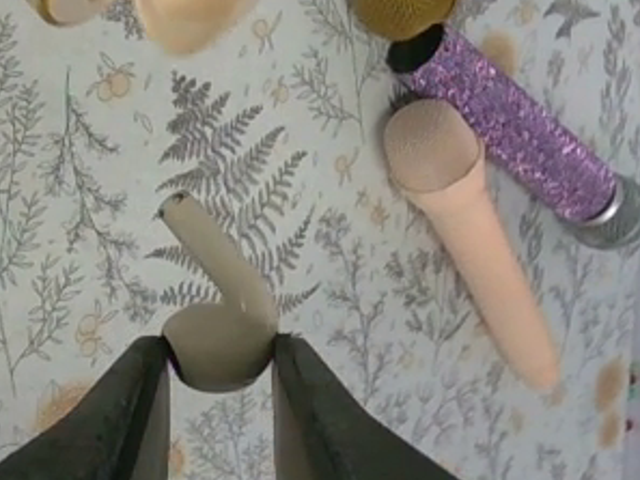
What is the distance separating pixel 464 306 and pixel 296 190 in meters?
0.166

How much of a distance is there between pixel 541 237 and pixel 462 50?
186 millimetres

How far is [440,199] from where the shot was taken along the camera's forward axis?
0.487 meters

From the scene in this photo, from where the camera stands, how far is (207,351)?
137 mm

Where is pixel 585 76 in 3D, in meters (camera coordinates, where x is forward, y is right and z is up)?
(0.621, 0.168, 0.106)

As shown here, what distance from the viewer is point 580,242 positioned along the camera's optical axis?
2.054 ft

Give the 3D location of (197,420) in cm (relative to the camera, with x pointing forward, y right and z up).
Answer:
(45.5, -6.2, -8.9)

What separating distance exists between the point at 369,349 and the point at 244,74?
0.182 meters

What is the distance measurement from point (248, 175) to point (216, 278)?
30.8 centimetres

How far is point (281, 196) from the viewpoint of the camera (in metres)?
0.465

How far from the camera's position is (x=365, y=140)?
497 mm

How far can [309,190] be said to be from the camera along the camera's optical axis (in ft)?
1.562

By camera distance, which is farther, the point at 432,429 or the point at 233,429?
the point at 432,429

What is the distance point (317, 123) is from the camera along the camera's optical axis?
0.472 m

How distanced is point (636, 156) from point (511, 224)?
0.472 ft

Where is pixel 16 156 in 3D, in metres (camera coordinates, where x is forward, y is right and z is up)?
(0.363, -0.122, 0.034)

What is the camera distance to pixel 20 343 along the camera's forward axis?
381mm

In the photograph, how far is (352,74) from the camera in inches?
18.91

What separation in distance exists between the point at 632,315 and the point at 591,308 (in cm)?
6.3
